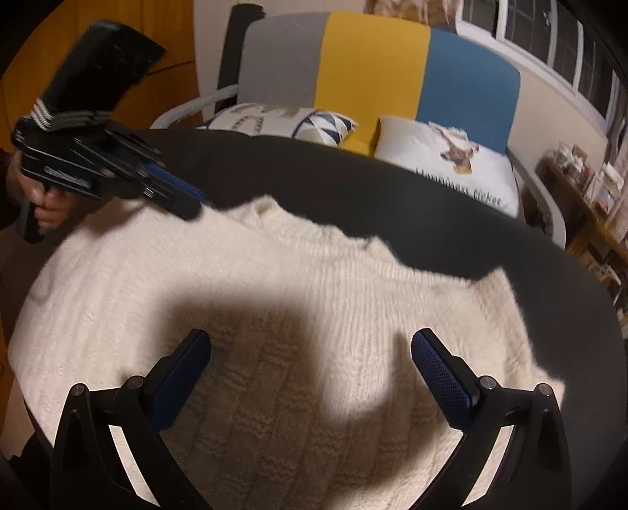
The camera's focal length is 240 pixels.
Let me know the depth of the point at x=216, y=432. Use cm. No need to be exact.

That's 8 centimeters.

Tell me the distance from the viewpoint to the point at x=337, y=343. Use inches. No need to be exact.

Roughly 5 inches.

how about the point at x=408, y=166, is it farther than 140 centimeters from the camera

Nope

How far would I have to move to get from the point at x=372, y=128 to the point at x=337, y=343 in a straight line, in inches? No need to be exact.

Roughly 34 inches in a straight line.

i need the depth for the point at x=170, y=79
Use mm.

Somewhere near 895 millimeters.

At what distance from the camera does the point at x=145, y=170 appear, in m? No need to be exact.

Somewhere near 0.12 meters.

